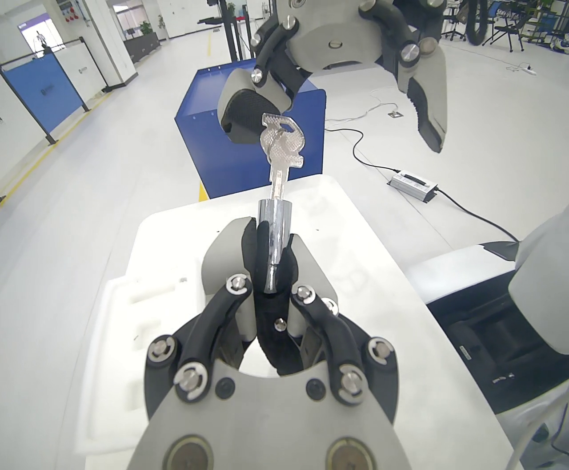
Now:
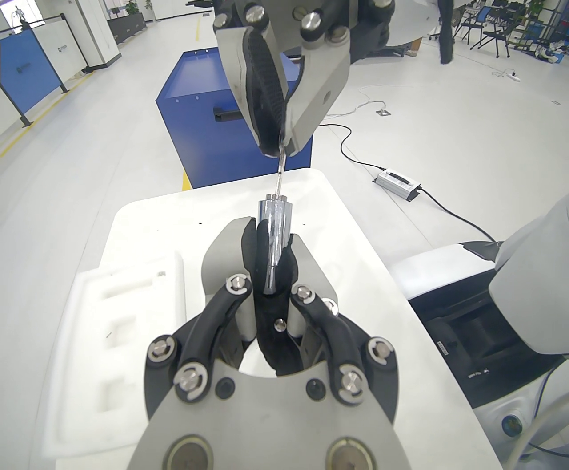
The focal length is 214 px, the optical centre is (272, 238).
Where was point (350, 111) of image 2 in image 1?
[361, 115]
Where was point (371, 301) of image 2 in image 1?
[387, 303]
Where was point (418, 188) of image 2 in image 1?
[435, 188]
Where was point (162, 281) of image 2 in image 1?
[184, 287]
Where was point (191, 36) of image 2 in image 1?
[203, 51]
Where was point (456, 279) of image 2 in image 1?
[477, 281]
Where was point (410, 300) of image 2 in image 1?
[428, 303]
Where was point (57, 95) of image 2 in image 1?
[79, 114]
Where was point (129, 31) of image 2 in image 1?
[144, 51]
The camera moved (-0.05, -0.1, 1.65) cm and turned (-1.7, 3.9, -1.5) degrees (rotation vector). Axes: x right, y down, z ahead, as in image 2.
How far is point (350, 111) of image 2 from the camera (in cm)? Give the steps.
Match in image 1: (361, 115)
Lens distortion: small
With the camera's turn undone = (361, 115) rotated by (1.7, -3.9, 1.5) degrees = (349, 112)
Parallax in x = 349 - 350 = -1 px, too small to triangulate
Depth: about 226.6 cm
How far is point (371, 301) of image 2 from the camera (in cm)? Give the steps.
Match in image 1: (387, 303)
Lens distortion: small
With the camera's turn undone = (387, 303) rotated by (1.7, -3.9, 1.5) degrees = (366, 297)
Parallax in x = 366 - 371 = -5 px, too small to triangulate
Depth: about 38.3 cm
